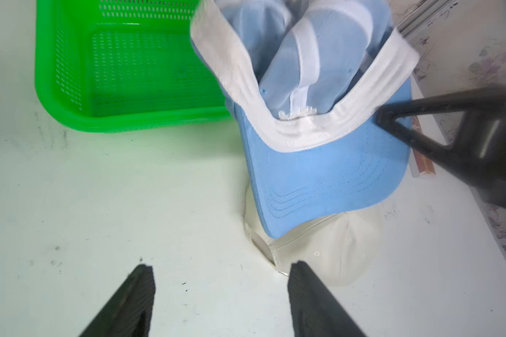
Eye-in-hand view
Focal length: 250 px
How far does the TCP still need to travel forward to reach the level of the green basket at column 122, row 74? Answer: 34.7 centimeters
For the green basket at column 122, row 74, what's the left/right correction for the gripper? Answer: left by 16.9 centimeters
